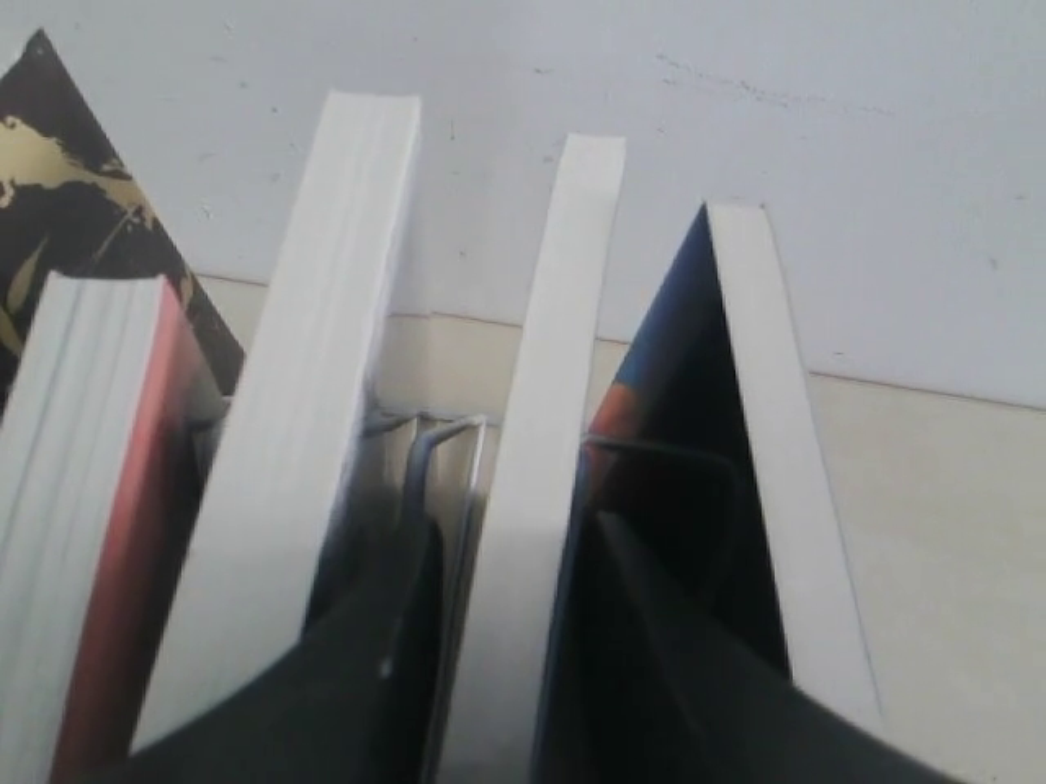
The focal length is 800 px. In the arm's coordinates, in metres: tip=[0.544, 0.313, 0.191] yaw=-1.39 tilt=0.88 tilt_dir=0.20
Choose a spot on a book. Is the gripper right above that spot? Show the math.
Book: pixel (115, 384)
Where the gripper would land: (516, 572)
Offset right in the image ≈ -0.057 m
Offset up in the image ≈ 0.023 m
Image right, in the arm's axes = (cos(yaw), sin(yaw)) = (cos(-1.39), sin(-1.39)) = (0.180, -0.984)
Image up, in the arm's axes = (-sin(yaw), cos(yaw)) = (0.984, 0.180)
Move = offset right * image right + offset up * image up = -0.057 * (0.180, -0.984) + 0.023 * (0.984, 0.180) = (0.012, 0.060) m
Target = tip + move = (0.544, 0.313) + (0.012, 0.060) = (0.556, 0.373) m
Length of the move = sqrt(0.012^2 + 0.060^2) = 0.061 m
Lined up (within 0.02 m)? 0.061 >= 0.02, so no
